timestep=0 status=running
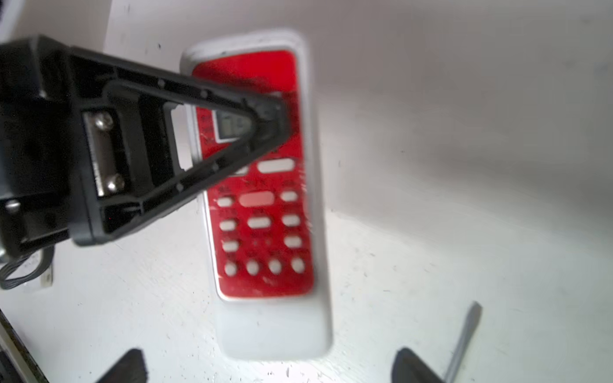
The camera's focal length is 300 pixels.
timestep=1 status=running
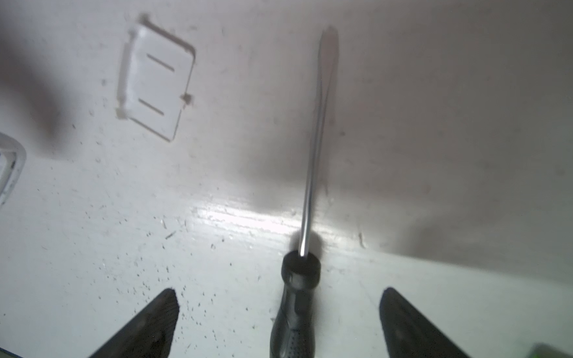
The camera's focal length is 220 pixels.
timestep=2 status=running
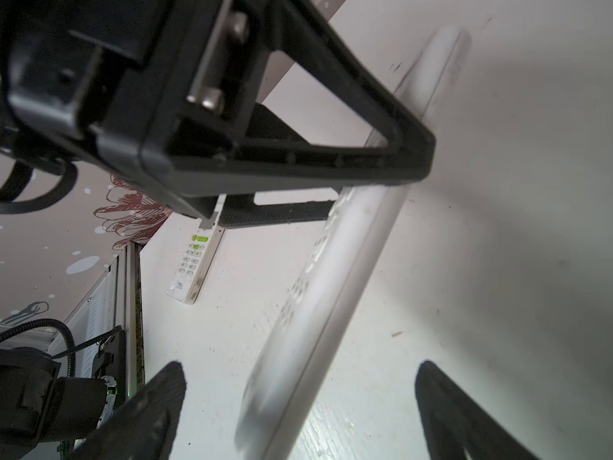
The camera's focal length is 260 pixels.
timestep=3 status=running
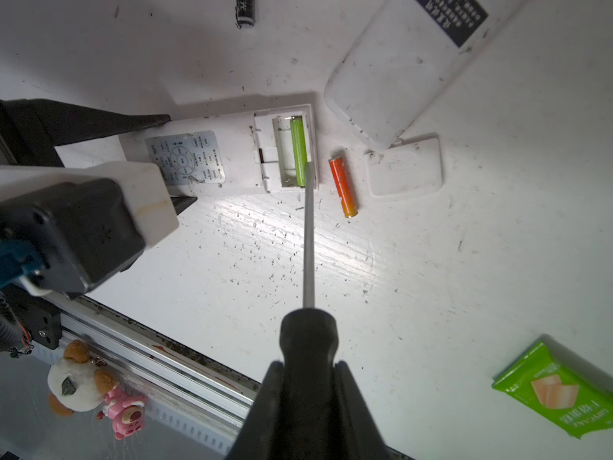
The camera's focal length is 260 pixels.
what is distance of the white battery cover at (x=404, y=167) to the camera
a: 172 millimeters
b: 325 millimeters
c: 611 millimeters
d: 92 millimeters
a: 172 millimeters
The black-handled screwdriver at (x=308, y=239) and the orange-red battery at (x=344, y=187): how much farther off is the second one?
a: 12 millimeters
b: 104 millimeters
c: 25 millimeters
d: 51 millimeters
d: 51 millimeters
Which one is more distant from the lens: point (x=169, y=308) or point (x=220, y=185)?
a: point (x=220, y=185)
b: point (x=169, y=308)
b: point (x=169, y=308)
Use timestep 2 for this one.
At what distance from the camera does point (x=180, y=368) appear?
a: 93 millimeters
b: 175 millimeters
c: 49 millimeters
a: 93 millimeters
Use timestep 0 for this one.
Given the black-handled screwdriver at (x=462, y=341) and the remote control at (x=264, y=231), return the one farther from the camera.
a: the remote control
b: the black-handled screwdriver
b: the black-handled screwdriver
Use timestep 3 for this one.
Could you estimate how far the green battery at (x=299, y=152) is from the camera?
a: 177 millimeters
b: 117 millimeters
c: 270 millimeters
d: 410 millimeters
a: 177 millimeters
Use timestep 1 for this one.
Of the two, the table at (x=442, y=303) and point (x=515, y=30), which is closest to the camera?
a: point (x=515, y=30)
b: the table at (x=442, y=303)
a: point (x=515, y=30)
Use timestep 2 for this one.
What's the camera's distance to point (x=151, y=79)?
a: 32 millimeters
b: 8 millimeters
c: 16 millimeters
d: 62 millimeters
d: 62 millimeters
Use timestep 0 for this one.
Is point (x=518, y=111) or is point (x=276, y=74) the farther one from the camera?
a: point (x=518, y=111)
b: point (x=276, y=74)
a: point (x=518, y=111)
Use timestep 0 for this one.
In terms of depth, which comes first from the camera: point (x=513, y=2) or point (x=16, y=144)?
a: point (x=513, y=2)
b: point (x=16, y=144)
b: point (x=16, y=144)
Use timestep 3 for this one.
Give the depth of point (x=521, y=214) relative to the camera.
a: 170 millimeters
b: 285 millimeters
a: 170 millimeters
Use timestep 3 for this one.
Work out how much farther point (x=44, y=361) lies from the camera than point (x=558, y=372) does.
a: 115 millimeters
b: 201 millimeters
b: 201 millimeters
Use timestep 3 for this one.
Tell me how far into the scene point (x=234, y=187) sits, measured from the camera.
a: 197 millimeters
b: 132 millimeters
a: 197 millimeters
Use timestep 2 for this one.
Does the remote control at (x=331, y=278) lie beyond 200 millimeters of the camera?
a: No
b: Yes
a: No
